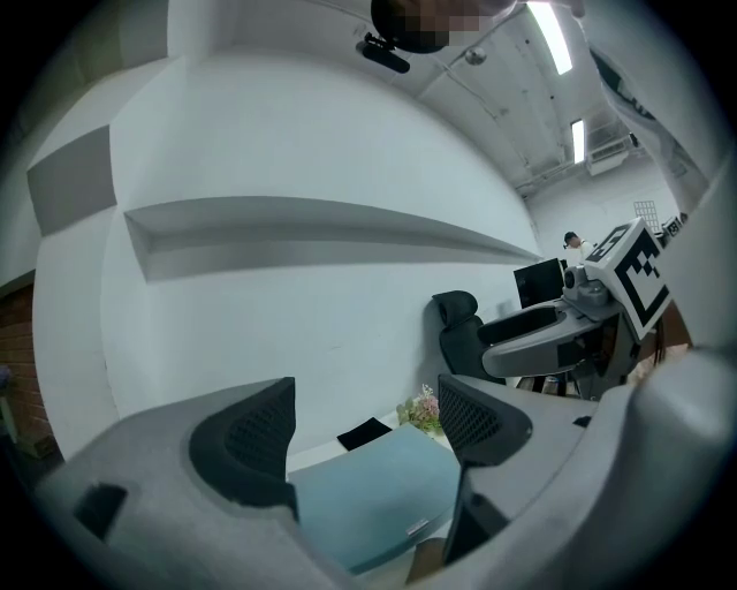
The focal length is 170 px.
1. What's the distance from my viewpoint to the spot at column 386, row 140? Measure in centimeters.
67.6 centimeters
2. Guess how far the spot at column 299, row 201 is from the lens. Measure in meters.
0.464 meters
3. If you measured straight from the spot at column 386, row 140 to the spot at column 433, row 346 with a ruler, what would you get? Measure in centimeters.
103.3 centimeters
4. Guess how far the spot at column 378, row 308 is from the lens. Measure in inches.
27.2 inches
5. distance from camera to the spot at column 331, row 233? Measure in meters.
0.636 meters
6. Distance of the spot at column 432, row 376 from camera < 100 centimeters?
yep
